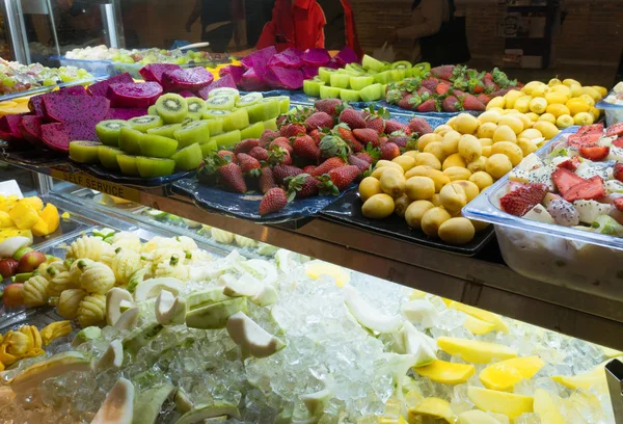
- Give me the depth of the coconut slice at (252, 337). A rough figure will do.
- 1065 millimetres.
- Is the strawberry at (522, 199) or the kiwi slice at (155, 166) the nearer one?
- The strawberry.
